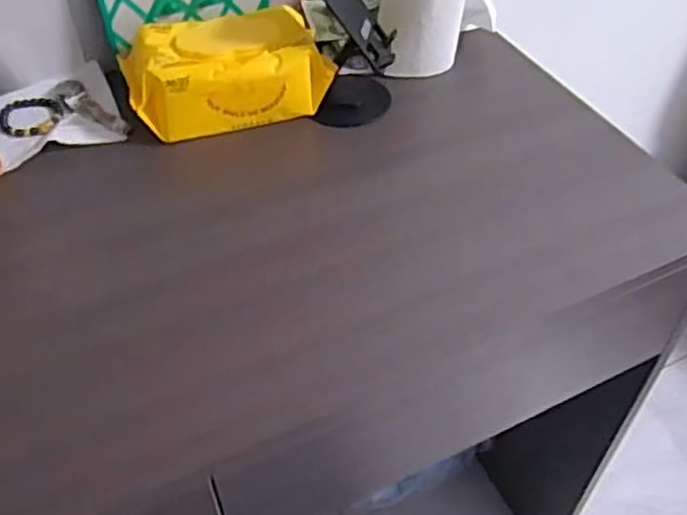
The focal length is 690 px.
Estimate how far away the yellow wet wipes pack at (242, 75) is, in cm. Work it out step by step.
Endpoints: (128, 99), (333, 62)
Actual size ≈ 20.2 cm
Size in the image = √((333 - 128)² + (99 - 62)²) = 208 px
Distance from the camera = focal length · actual size / size in the image = 690 · 20.2 / 208 = 67.0 cm
